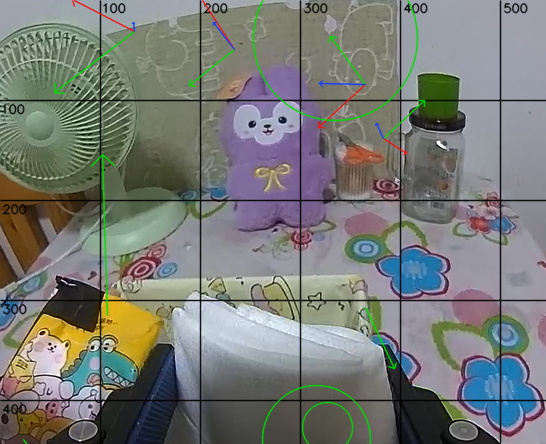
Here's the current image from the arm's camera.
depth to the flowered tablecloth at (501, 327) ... 32.7 cm
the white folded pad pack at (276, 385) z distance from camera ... 8.2 cm
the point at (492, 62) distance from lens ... 49.7 cm
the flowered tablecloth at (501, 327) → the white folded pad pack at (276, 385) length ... 33.6 cm
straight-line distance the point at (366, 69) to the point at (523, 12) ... 27.1 cm
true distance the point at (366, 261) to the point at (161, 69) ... 41.2 cm
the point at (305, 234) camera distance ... 50.3 cm
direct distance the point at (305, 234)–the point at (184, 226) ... 17.7 cm
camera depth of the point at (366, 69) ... 53.5 cm
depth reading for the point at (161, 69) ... 56.3 cm
